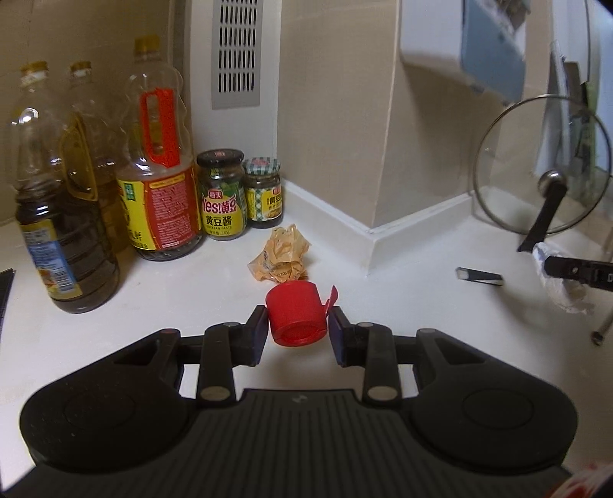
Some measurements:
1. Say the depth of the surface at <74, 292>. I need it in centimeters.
From the viewpoint of this photo, the surface at <74, 292> is 24.7cm away.
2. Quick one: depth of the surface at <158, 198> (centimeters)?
In this image, the depth of the surface at <158, 198> is roughly 31.3cm.
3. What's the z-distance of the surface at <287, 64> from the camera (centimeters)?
Seen from the camera, the surface at <287, 64> lies at a depth of 37.9cm.
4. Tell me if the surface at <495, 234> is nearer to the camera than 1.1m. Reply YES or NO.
YES
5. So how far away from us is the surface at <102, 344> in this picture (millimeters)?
The distance between the lens and the surface at <102, 344> is 237mm.
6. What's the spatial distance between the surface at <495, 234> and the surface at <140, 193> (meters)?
The distance separating the surface at <495, 234> and the surface at <140, 193> is roughly 0.623m.
